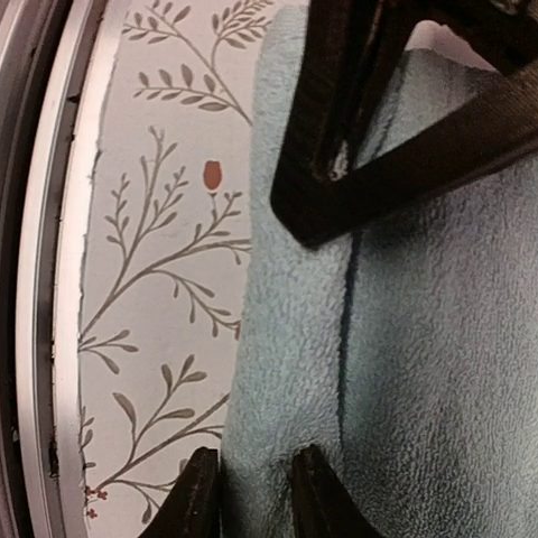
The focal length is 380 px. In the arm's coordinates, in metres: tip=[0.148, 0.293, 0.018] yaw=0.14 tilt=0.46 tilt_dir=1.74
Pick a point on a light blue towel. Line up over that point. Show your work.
Light blue towel: pixel (432, 346)
Where the gripper would land: (256, 444)
Gap right in the picture ≈ 0.051 m
Gap up in the picture ≈ 0.028 m
Picture right, in the arm's axes = (cos(yaw), sin(yaw)) = (cos(0.14), sin(0.14)) = (0.990, 0.140)
Picture up, in the arm's axes = (-sin(yaw), cos(yaw)) = (-0.140, 0.990)
Move = gap right × picture right + gap up × picture up = 0.051 × (0.990, 0.140) + 0.028 × (-0.140, 0.990) = (0.047, 0.035) m
Goal = tip + move = (0.148, 0.293) + (0.047, 0.035) = (0.195, 0.328) m
Distance to move = √(0.047² + 0.035²) = 0.059 m
Lined up before moving (within 0.02 m)? 0.059 ≥ 0.02, so no
